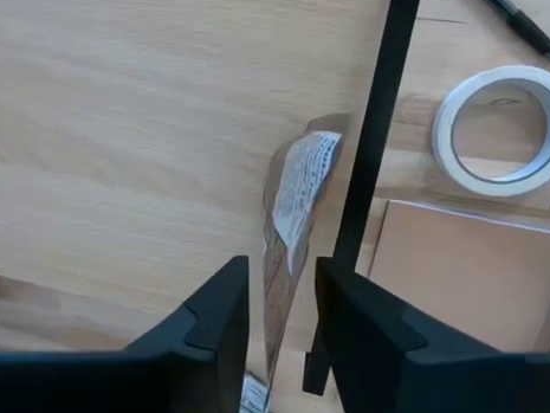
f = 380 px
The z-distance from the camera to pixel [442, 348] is 6.0cm.
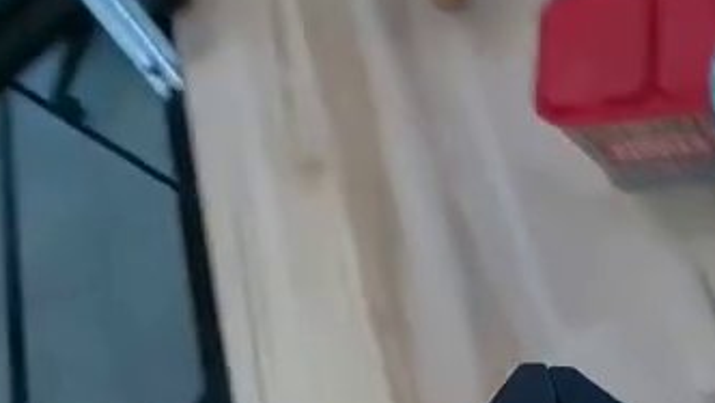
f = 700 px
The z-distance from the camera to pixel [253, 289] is 39.2cm.
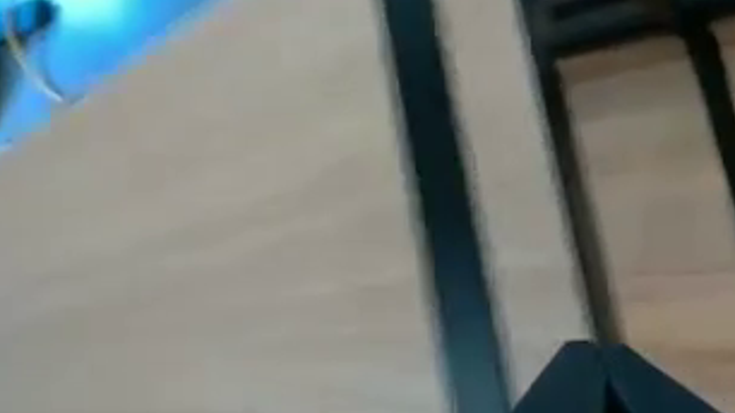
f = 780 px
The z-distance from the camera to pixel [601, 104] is 29.6cm.
